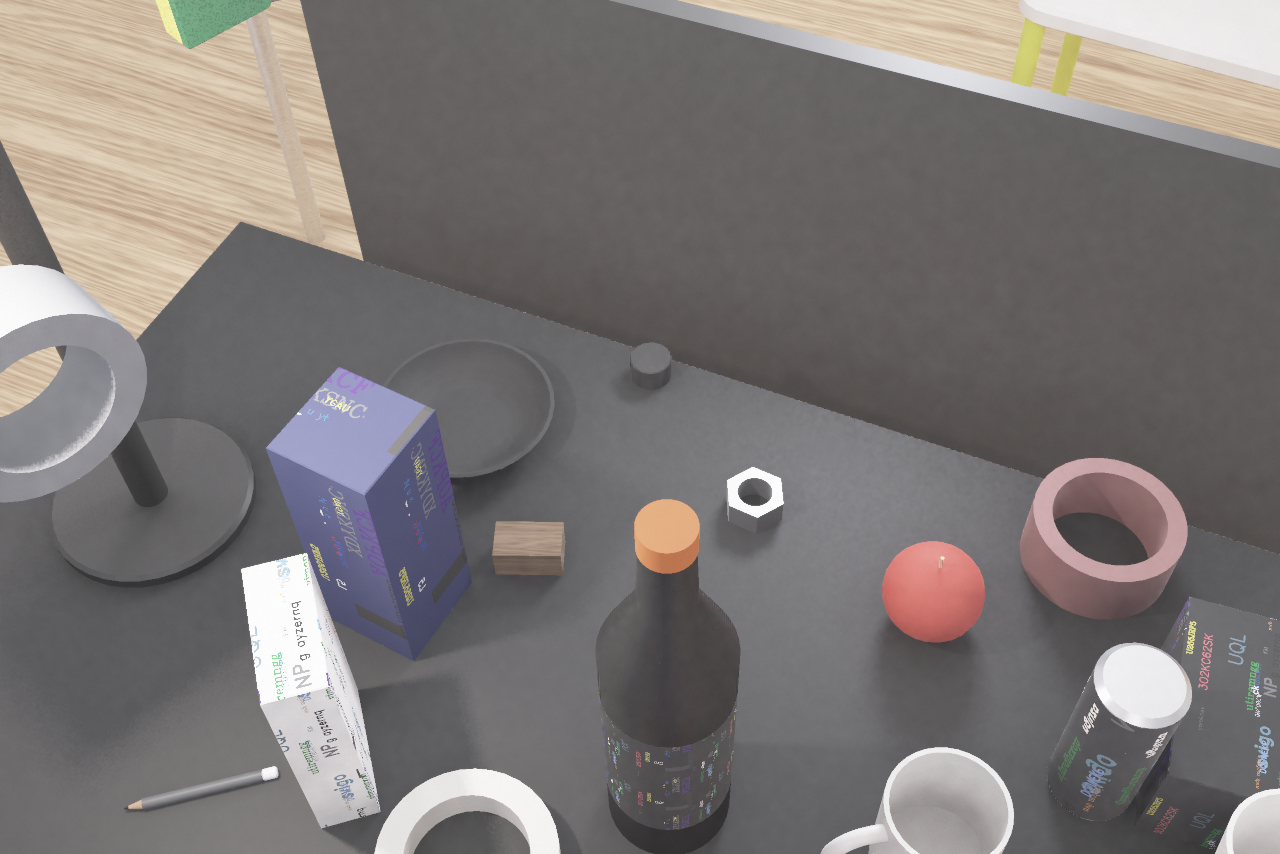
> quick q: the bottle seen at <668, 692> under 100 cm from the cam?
yes
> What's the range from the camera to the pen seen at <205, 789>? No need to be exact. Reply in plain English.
I'd estimate 89 cm.
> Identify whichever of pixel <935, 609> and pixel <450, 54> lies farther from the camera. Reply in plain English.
The farther one is pixel <450, 54>.
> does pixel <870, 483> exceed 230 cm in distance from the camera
no
